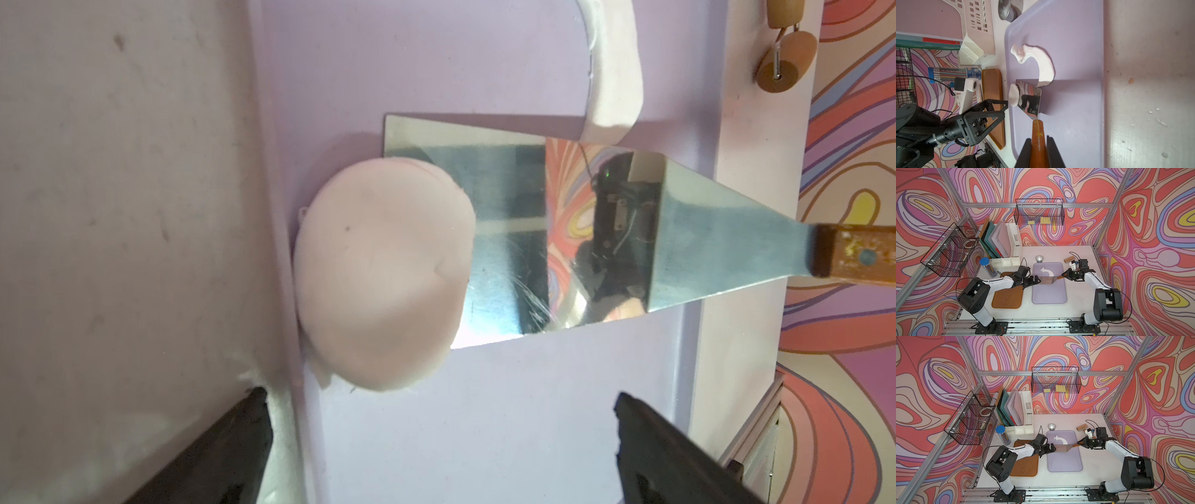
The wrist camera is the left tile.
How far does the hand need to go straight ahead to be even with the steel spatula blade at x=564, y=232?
around 6.1 centimeters

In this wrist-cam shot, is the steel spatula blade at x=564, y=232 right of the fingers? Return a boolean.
true

